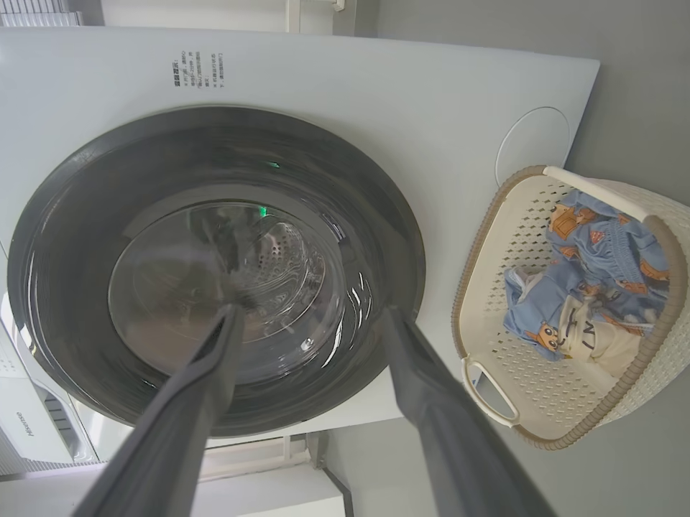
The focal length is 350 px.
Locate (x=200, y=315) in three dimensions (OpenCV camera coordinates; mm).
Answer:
(-204, 80, 474)

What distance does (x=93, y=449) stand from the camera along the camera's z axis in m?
0.50

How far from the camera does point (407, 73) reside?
390mm

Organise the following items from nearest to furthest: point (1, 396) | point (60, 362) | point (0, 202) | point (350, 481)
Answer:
1. point (0, 202)
2. point (60, 362)
3. point (1, 396)
4. point (350, 481)

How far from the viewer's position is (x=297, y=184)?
0.37 metres

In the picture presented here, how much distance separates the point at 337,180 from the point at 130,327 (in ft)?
1.04

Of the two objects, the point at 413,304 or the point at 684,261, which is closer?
the point at 684,261

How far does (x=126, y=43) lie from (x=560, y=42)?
55.4 cm

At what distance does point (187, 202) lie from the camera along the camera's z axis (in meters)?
0.36

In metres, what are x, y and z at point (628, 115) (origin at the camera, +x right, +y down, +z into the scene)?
(0.334, -0.168, 0.457)

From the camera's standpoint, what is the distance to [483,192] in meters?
0.49

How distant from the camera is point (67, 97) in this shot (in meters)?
0.30

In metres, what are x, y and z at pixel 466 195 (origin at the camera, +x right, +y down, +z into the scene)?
(0.154, -0.080, 0.482)

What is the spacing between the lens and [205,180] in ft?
1.12

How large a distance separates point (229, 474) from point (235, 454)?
10.4cm

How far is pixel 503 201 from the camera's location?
0.46 meters

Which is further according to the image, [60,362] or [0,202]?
[60,362]

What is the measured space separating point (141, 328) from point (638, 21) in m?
0.70

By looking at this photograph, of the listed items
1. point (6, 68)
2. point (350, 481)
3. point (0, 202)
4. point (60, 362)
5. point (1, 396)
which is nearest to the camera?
point (6, 68)

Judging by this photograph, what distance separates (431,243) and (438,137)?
0.450 ft

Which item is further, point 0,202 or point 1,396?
point 1,396

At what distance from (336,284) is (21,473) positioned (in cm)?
270.9

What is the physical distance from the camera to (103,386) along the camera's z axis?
1.347 ft
